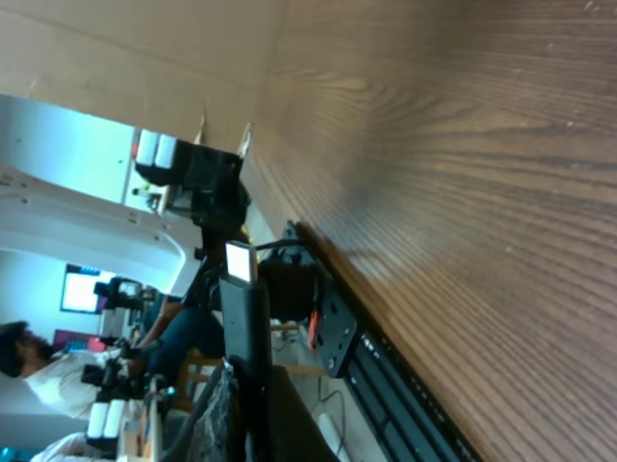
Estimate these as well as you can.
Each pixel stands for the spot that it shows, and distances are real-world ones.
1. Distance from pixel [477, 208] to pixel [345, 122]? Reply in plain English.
The direct distance between pixel [345, 122] and pixel [477, 208] works out to 10.0 inches.
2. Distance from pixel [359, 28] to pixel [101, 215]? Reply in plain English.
The direct distance between pixel [101, 215] and pixel [359, 28] works out to 15.6 inches.
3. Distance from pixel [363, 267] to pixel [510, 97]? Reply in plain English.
The direct distance between pixel [510, 97] and pixel [363, 267] works out to 7.9 inches.
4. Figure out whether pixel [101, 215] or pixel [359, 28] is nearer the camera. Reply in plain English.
Looking at pixel [359, 28] and pixel [101, 215], the camera sits closer to pixel [101, 215].
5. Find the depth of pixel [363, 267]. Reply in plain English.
The picture puts pixel [363, 267] at a depth of 17.2 inches.
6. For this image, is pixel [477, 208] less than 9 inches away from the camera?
Nope
